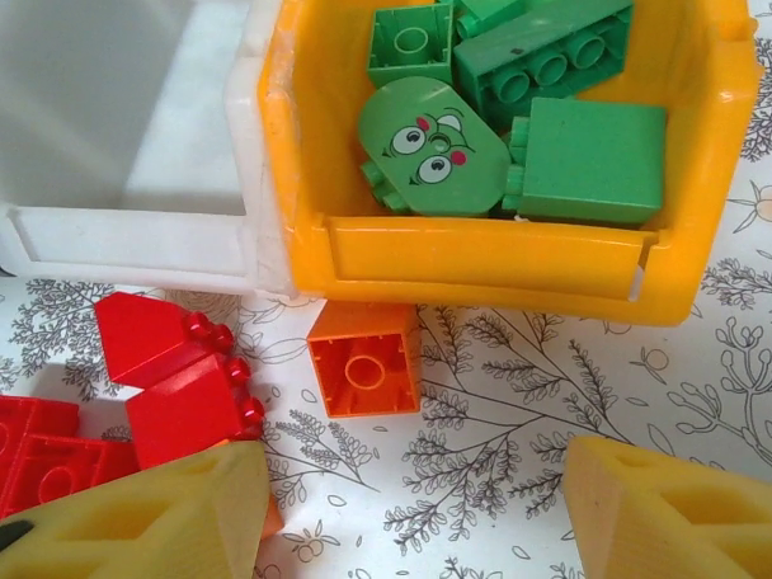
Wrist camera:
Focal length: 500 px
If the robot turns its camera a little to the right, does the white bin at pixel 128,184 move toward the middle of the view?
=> No
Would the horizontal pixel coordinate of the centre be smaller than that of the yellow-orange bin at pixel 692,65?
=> Yes
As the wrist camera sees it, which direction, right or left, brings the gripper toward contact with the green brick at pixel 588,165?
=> Right
